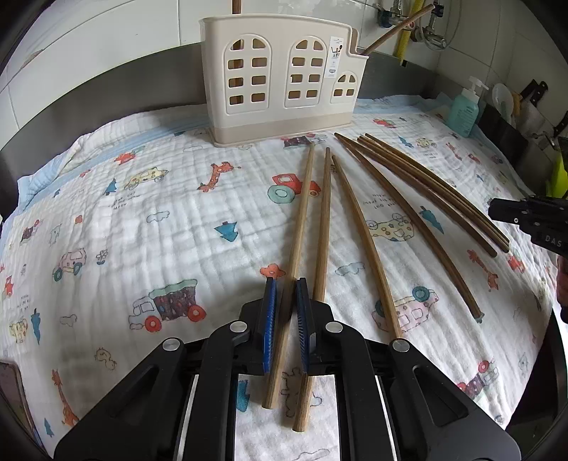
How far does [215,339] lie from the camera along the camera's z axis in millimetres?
66

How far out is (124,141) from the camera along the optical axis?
8.65 inches

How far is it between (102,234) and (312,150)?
0.725 ft

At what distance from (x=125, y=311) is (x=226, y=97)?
0.200 metres

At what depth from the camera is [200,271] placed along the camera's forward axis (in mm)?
130

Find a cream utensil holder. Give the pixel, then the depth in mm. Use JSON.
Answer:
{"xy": [277, 82], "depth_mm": 181}

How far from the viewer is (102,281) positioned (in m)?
0.114

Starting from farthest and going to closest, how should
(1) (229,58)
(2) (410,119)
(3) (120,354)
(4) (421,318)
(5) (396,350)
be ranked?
1. (2) (410,119)
2. (1) (229,58)
3. (4) (421,318)
4. (3) (120,354)
5. (5) (396,350)

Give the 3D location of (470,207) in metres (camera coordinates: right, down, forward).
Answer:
(0.211, -0.025, 0.184)

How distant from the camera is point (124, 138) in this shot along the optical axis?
0.722 ft

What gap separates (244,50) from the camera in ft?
0.469

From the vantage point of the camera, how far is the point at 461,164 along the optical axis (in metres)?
0.257

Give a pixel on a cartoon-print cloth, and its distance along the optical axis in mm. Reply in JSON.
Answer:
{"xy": [149, 227], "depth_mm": 147}

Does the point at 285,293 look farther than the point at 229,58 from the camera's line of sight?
No

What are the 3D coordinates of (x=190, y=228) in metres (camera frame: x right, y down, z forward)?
(-0.070, 0.000, 0.149)

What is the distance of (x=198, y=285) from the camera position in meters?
0.124

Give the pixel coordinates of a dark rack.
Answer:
(502, 133)

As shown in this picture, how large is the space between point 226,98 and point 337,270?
18.2 cm

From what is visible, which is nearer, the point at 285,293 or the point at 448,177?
the point at 285,293

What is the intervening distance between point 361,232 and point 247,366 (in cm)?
12.5
